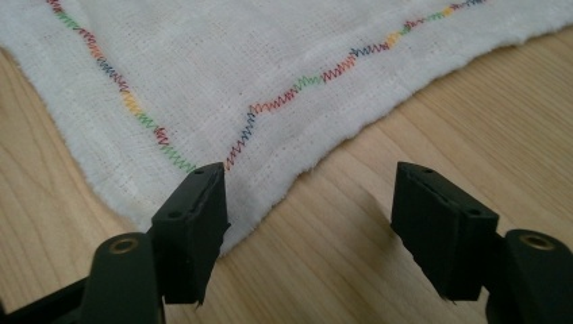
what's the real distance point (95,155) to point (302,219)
Roughly 8.3 cm
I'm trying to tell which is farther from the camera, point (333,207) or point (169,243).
Point (333,207)
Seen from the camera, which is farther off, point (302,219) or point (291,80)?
Point (291,80)
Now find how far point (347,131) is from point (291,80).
Roughly 3.5 cm
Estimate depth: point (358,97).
Roughly 13.1 cm
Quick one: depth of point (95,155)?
Roughly 11.3 cm
